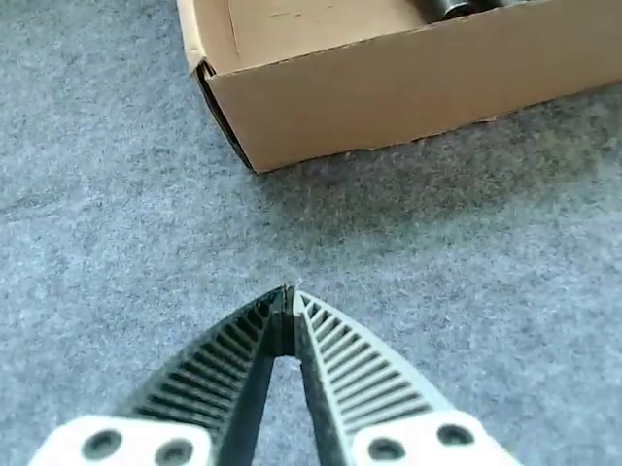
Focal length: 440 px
Where along the depth axis is the point at (243, 272), counting from the camera? A rough figure will do. Tell me briefly.
Answer:
That's 6 in.
how far the point at (461, 386) from the point at (147, 354)
A rough figure will do. Tell me briefly.
Answer:
Best guess: 4 in.
Now find how far the point at (579, 204) is from the point at (154, 406). A rough figure will do. Tell me briefly.
Answer:
roughly 6 in
How much further from the camera does the point at (461, 386) appear to be than the point at (154, 406)? A rough figure will do. Tell me briefly.
Answer:
2 in behind.
How far away does the point at (565, 218) sit from the point where this was shot? A rough figure will do. Tell me briefly.
Answer:
6 in.
camera to the point at (53, 357) distance pls
A rough figure will do. Tell me briefly.
Answer:
6 in.
